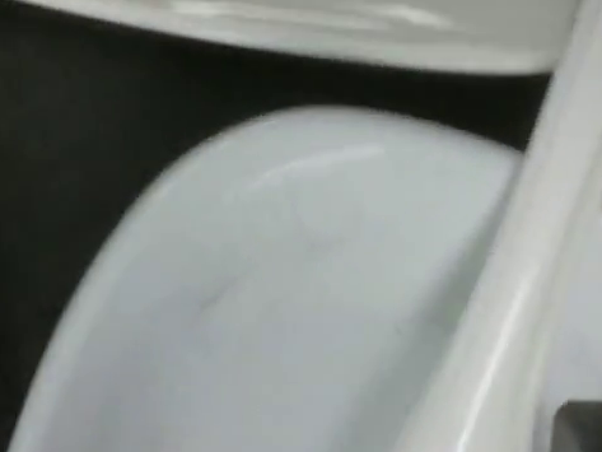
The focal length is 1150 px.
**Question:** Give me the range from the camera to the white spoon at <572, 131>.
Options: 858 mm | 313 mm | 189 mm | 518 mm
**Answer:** 189 mm

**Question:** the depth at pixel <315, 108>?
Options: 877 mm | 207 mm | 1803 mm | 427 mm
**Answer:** 207 mm

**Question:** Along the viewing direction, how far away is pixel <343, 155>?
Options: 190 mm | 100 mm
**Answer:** 190 mm

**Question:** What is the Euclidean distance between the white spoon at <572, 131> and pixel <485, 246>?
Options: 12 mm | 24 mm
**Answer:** 24 mm

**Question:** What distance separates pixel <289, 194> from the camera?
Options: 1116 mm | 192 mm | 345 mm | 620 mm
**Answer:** 192 mm

